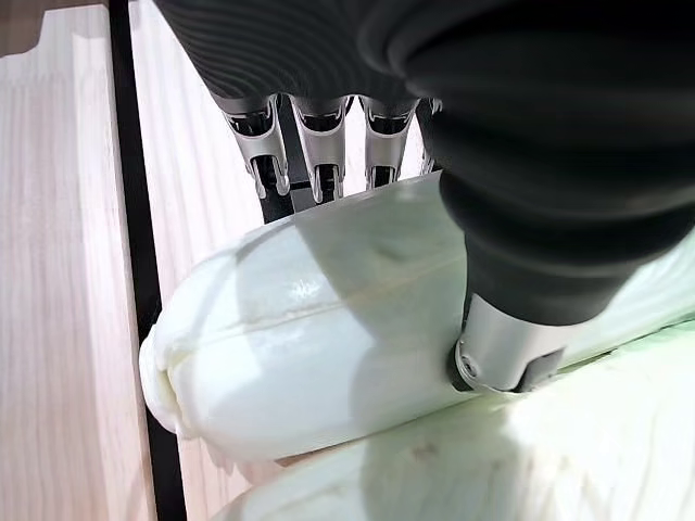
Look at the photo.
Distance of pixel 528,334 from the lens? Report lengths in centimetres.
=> 7.6cm
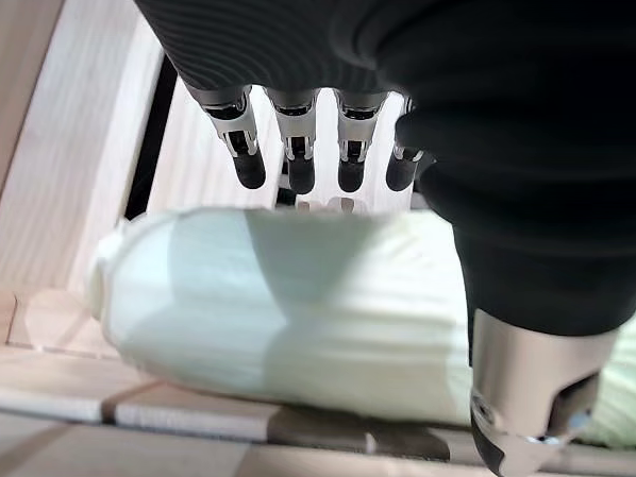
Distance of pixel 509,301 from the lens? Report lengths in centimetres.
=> 5.0cm
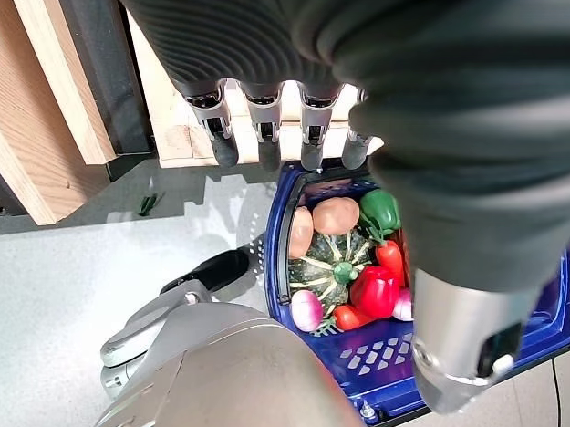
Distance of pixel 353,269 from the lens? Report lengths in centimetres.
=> 50.5cm
